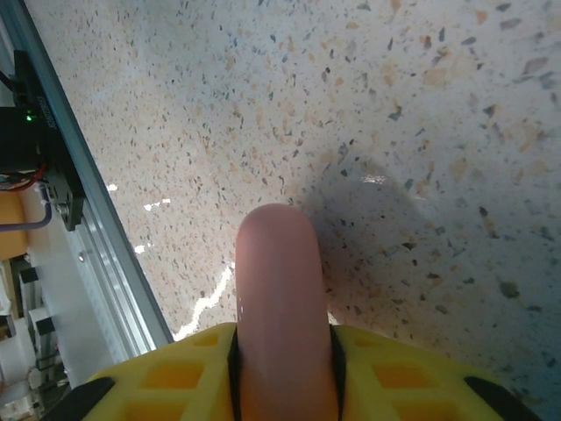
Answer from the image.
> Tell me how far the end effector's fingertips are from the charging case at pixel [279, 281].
roughly 0.027 m
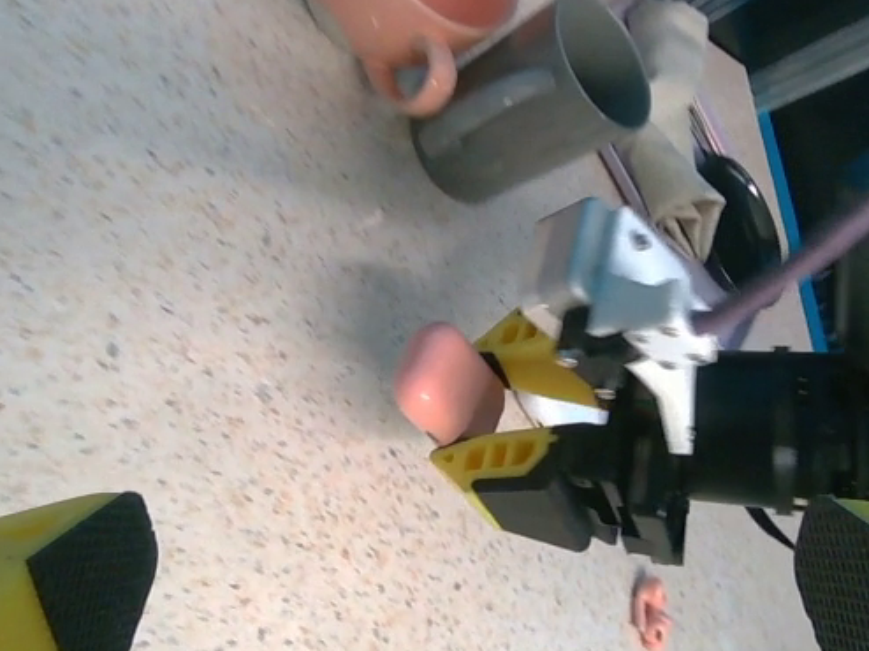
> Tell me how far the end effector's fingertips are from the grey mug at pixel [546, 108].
roughly 0.275 m
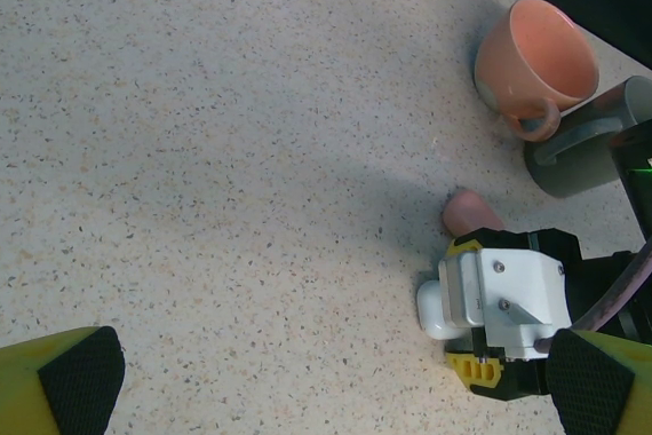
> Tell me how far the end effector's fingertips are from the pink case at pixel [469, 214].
roughly 0.312 m
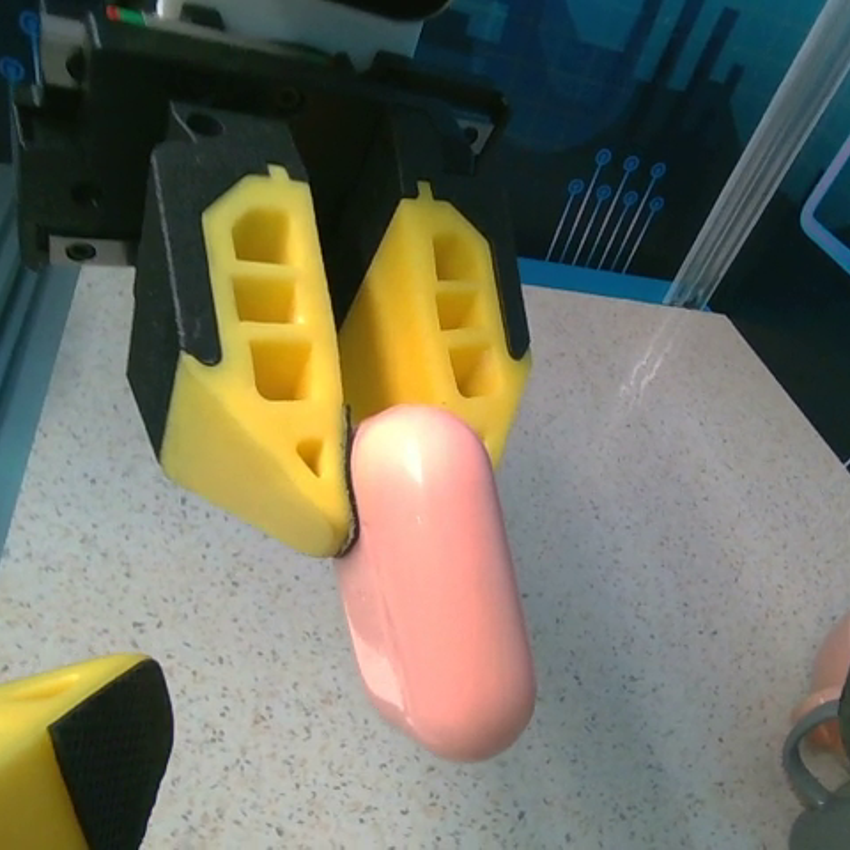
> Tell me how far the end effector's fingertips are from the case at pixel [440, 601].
roughly 0.019 m
